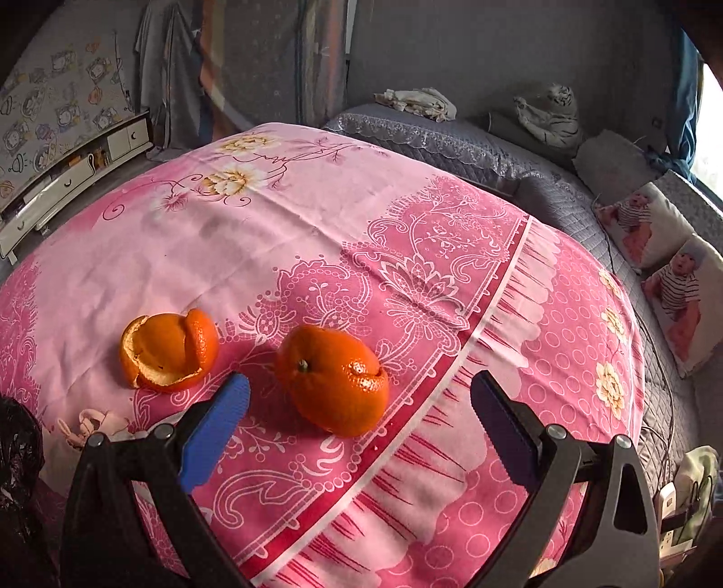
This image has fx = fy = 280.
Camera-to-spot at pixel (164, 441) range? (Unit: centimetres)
It's roughly 5.8 centimetres from the lens.

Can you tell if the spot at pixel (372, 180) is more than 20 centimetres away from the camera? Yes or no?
Yes.

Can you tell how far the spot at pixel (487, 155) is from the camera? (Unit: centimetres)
Around 106.5 centimetres.

